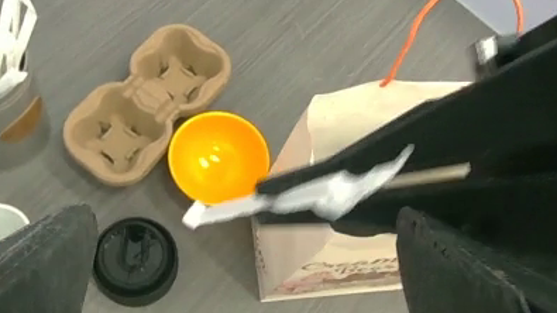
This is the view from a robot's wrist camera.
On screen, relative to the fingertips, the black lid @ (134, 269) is lower.
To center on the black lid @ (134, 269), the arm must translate left.
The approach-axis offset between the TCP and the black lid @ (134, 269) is 18.2 centimeters.
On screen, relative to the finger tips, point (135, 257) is lower.
